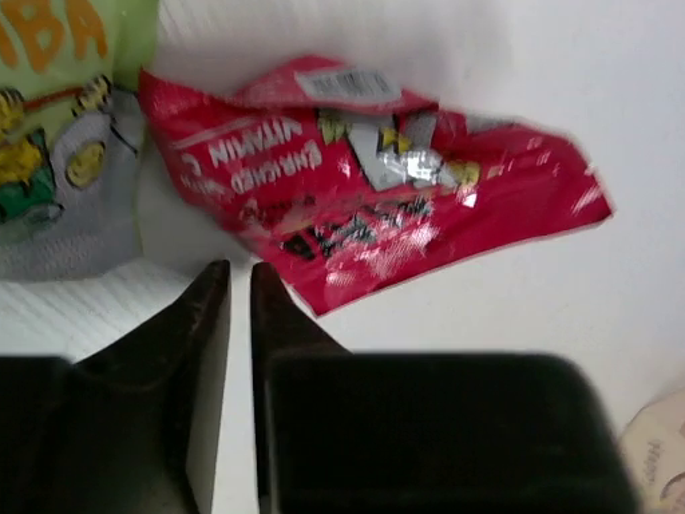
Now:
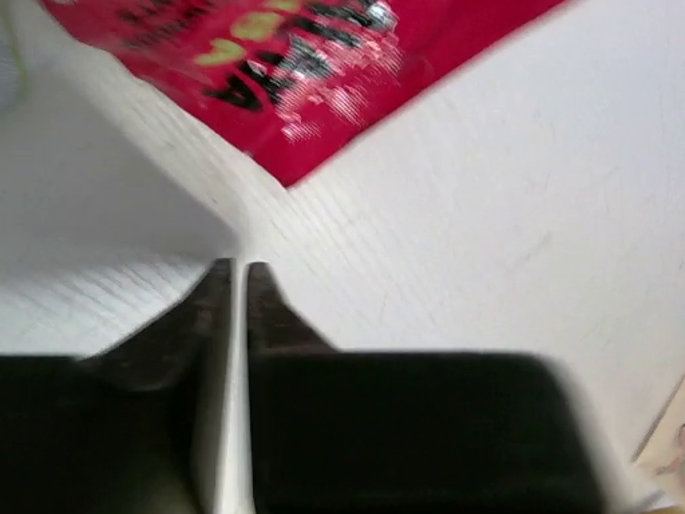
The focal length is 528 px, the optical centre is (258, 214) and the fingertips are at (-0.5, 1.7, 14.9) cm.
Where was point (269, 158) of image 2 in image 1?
[310, 292]
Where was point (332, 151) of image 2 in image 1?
[360, 295]
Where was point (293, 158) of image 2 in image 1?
[328, 295]
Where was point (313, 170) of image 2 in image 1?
[342, 305]
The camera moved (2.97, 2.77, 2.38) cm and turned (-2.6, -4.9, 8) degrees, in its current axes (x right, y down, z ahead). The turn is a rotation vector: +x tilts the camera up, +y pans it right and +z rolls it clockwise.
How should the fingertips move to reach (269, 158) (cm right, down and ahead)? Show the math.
Match in image 1: (310, 292)
Lens distortion: small
Without the rotation = (310, 292) rotated by (2.6, 4.9, -8) degrees = (364, 257)
Shift in y = 257 - 158 = 99 px
Pixels from centre = 257 - 214 = 43 px
Depth = (focal length × move down - pixels from centre × move ahead) / shift = (528 × 2.77 - 43 × 2.38) / 99 = (1462.56 - 102.34) / 99 = 1360.22 / 99 = 13.7 cm
Right of the camera = (x - centre x) × depth / focal length = (269 - 258) × 13.7 / 528 = 0.3 cm
Down from the camera = (y - centre y) × depth / focal length = (158 - 214) × 13.7 / 528 = -1.5 cm
Offset = (right, down, depth) - fingertips = (0.3, -1.5, 13.7) - (-0.5, 1.7, 14.9) = (0.8, -3.2, -1.2) cm
If I closed now, would that point be between the fingertips? no
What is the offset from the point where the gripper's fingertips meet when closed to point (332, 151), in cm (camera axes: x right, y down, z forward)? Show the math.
Match in image 1: (360, 295)
Lens distortion: small
Without the rotation = (360, 295) rotated by (2.6, 4.9, -8) degrees = (416, 254)
Shift in y = 254 - 151 = 103 px
Pixels from centre = 254 - 214 = 40 px
Depth = (focal length × move down - pixels from centre × move ahead) / shift = (528 × 2.77 - 40 × 2.38) / 103 = (1462.56 - 95.2) / 103 = 1367.36 / 103 = 13.3 cm
Right of the camera = (x - centre x) × depth / focal length = (332 - 258) × 13.3 / 528 = 1.9 cm
Down from the camera = (y - centre y) × depth / focal length = (151 - 214) × 13.3 / 528 = -1.6 cm
Offset = (right, down, depth) - fingertips = (1.9, -1.6, 13.3) - (-0.5, 1.7, 14.9) = (2.4, -3.3, -1.6) cm
If I closed now, would that point be between the fingertips? no
